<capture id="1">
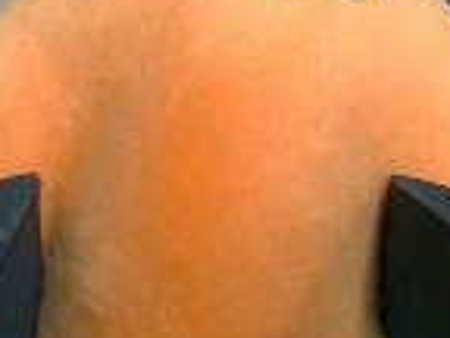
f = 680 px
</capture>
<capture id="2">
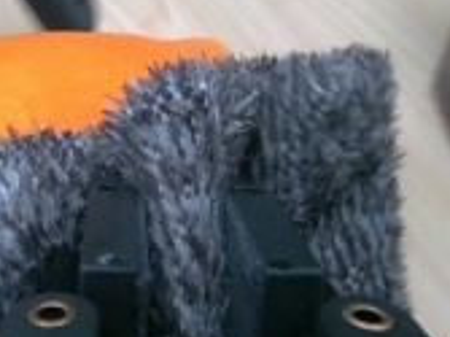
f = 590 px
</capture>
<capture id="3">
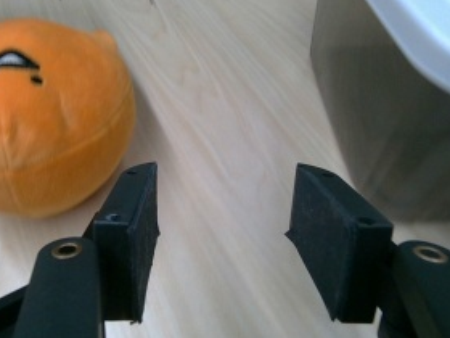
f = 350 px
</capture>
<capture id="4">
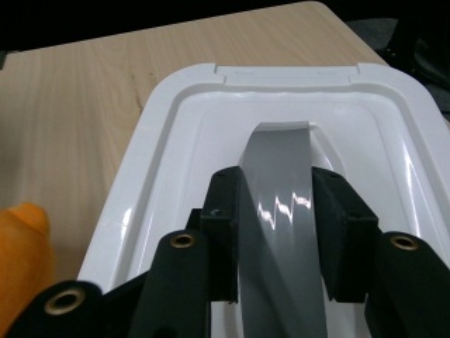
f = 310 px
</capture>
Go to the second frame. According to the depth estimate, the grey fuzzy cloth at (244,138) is 9.0 cm from the camera.
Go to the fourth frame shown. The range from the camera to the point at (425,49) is 138.4 cm.
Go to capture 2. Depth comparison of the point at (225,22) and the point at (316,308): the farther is the point at (225,22).
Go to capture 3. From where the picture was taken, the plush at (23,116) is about 15.9 cm away.
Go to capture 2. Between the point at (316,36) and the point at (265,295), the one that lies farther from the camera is the point at (316,36).
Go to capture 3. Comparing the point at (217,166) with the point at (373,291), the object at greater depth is the point at (217,166).
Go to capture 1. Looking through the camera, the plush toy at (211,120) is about 9.3 cm away.
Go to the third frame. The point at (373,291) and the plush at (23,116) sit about 16.1 cm from each other.
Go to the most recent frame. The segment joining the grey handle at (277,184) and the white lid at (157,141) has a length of 9.1 cm.
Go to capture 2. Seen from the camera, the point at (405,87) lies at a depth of 34.1 cm.
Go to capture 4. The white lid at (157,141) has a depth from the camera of 16.9 cm.
